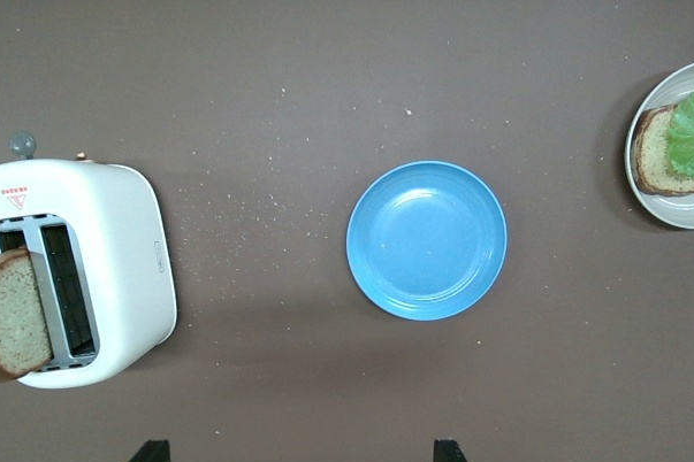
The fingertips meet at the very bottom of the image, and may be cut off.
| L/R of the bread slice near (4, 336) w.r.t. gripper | left |
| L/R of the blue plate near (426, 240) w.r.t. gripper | right |
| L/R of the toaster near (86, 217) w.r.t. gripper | left |
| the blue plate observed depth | 0.567 m |
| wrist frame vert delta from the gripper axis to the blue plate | up: 0.077 m |
